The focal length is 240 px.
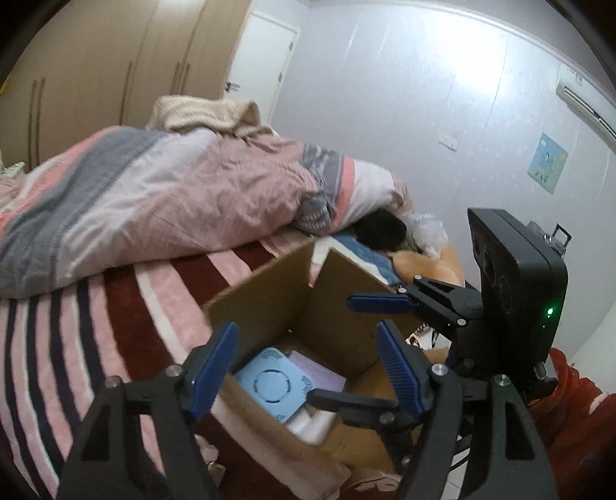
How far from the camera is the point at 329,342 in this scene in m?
0.317

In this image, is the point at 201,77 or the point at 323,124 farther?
the point at 323,124

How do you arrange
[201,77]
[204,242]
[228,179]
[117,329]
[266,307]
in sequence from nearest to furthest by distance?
1. [266,307]
2. [117,329]
3. [204,242]
4. [228,179]
5. [201,77]

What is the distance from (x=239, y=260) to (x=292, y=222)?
198 mm

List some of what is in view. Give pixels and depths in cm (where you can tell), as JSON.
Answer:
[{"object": "open cardboard box", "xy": [269, 300], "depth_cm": 23.5}, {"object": "bed", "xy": [76, 327]}]

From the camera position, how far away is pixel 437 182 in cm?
166.9

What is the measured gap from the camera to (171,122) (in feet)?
1.914

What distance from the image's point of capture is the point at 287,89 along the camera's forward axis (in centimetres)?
239.0

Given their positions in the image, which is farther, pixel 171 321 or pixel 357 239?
pixel 357 239

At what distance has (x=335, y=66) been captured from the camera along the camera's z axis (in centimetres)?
187.4

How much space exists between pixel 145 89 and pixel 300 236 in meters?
1.800

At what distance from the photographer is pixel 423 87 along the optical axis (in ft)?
4.694

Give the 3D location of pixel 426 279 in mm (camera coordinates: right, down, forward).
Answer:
(113, 17, 202)

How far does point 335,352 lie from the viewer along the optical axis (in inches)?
12.44

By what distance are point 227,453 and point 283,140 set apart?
3.275ft

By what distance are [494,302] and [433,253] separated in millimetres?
561

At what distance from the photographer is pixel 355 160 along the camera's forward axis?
78.3 centimetres

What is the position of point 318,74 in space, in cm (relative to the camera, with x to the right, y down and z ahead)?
(13.1, -209.7, 204.6)
